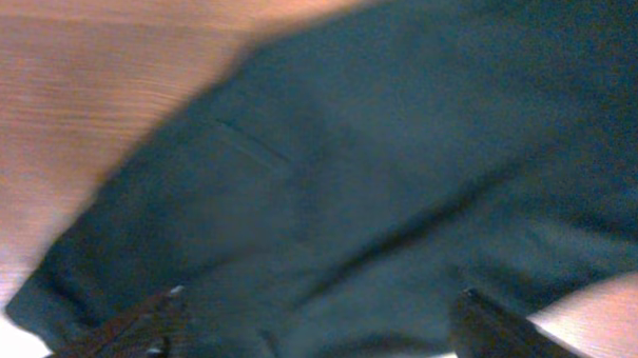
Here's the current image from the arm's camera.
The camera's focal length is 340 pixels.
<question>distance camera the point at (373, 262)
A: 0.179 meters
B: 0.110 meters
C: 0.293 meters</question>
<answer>C</answer>
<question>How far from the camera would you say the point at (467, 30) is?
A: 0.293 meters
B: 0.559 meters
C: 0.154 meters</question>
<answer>A</answer>
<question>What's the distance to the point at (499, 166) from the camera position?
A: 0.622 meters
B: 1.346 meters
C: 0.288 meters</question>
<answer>C</answer>
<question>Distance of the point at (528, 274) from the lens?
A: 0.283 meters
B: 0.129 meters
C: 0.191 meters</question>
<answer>A</answer>
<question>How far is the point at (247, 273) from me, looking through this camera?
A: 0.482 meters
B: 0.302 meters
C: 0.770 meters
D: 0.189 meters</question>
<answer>B</answer>
